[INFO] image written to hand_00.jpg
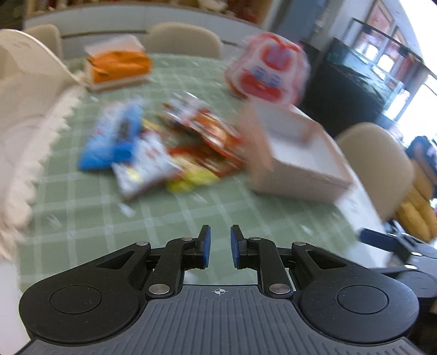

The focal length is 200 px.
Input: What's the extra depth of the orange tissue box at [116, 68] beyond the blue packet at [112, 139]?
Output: 11.0 cm
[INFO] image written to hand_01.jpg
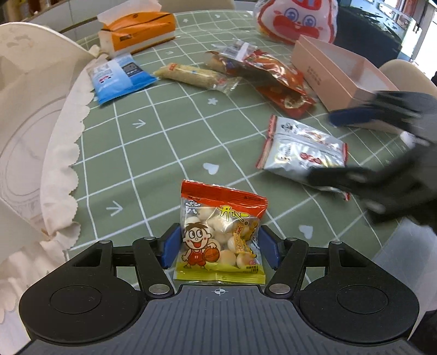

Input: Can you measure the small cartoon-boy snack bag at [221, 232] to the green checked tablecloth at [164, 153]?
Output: 10.9 cm
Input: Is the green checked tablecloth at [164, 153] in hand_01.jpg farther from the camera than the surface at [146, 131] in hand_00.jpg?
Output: no
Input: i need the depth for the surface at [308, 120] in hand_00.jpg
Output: 45.1 cm
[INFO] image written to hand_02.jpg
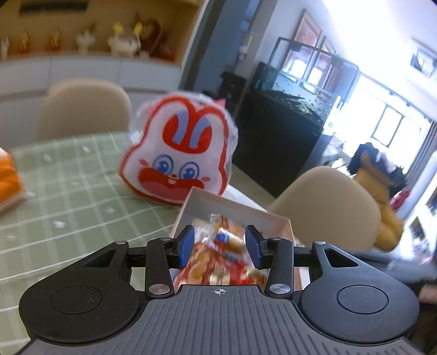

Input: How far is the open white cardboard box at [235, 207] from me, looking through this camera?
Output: 36.8 cm
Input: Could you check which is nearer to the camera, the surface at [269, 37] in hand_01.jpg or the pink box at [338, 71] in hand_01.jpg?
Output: the pink box at [338, 71] in hand_01.jpg
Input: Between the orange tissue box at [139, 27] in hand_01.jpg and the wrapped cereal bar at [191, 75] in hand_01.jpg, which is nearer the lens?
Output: the wrapped cereal bar
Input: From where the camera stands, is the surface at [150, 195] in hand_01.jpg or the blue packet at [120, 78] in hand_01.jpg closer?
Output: the surface at [150, 195] in hand_01.jpg
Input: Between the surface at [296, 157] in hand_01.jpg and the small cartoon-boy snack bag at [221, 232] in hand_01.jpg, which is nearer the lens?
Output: the small cartoon-boy snack bag at [221, 232] in hand_01.jpg
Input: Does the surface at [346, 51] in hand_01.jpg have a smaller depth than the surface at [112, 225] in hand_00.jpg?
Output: no
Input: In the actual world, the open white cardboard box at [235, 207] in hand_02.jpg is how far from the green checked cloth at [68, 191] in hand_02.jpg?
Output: 32.3 cm
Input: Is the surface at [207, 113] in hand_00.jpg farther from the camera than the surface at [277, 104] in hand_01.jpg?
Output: yes
